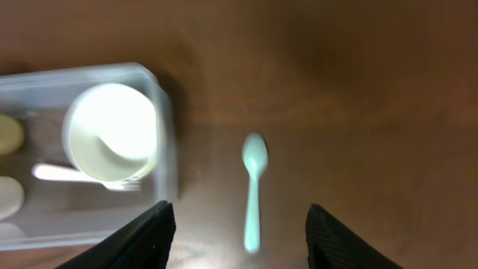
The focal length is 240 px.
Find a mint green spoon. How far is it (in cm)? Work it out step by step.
Position in the image: (255, 157)
Edges: (255, 133), (255, 252)
Size in pixels = 252 - 133 = 119 px
Actual size ≈ 16.4 cm
Depth = focal length × actual size / size in pixels = 240 × 16.4 / 119 = 33.1 cm
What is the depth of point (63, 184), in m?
0.357
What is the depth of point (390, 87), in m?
0.340
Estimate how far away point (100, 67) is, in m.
0.366
